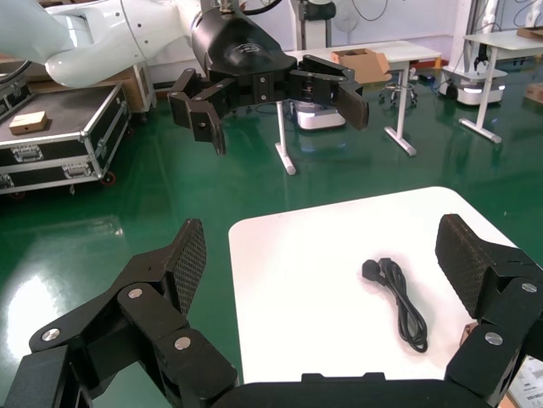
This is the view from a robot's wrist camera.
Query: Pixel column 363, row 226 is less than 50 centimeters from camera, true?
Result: no
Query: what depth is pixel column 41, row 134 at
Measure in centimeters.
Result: 221.1 centimeters
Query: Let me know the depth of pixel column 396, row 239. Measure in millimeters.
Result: 747 millimeters
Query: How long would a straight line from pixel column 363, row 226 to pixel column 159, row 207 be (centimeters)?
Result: 166.0 centimeters
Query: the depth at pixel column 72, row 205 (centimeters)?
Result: 232.6 centimeters
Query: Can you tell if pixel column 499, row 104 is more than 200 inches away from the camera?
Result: no
